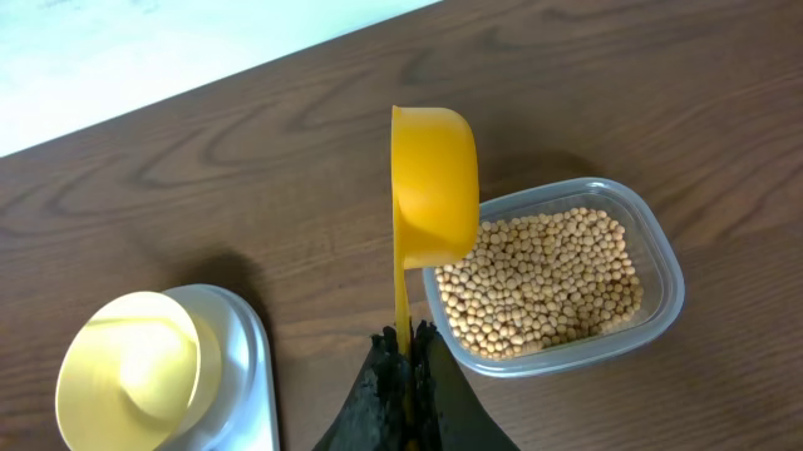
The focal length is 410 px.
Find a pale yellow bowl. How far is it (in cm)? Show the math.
Location: (138, 383)
Endpoints: (60, 371), (220, 371)
Apparent span = 220 - 60 = 160 px
Physical span ≈ 11.9 cm
Distance = focal length * physical span / apparent span = 410 * 11.9 / 160 = 30.5 cm
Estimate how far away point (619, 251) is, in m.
0.295
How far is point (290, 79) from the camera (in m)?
0.476
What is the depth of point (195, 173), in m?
0.451
